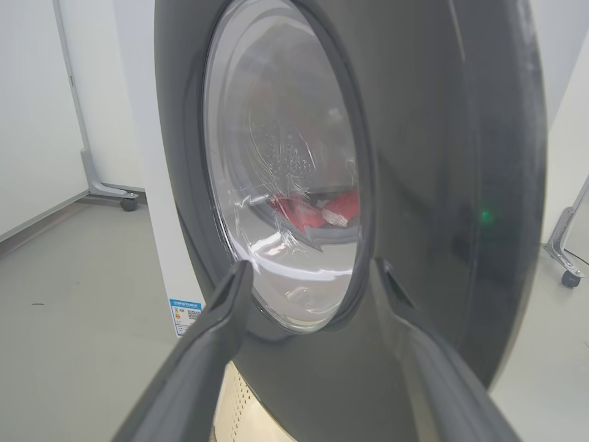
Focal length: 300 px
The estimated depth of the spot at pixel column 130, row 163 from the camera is 1.069 m.
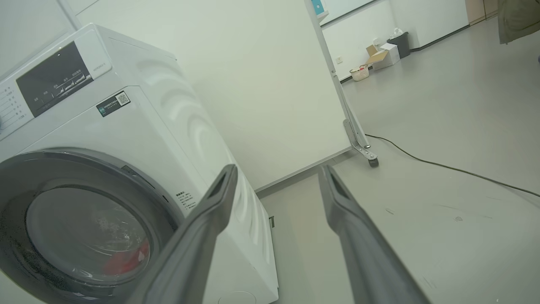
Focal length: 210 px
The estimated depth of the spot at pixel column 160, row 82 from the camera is 0.525 m.
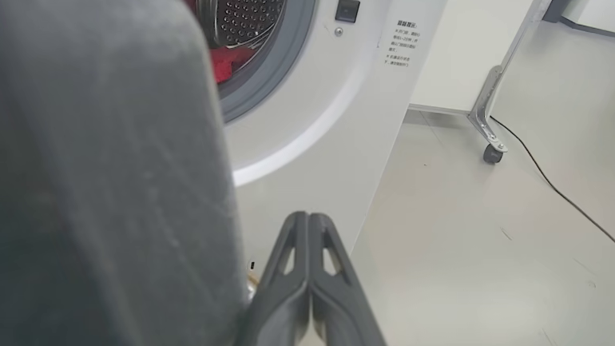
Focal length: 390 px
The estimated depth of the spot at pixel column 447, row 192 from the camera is 1.034 m.
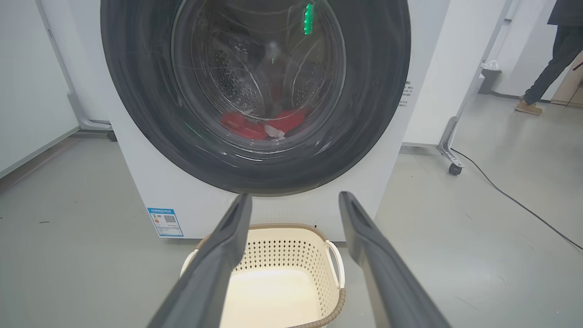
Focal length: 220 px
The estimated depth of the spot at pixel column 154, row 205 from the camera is 0.496 m.
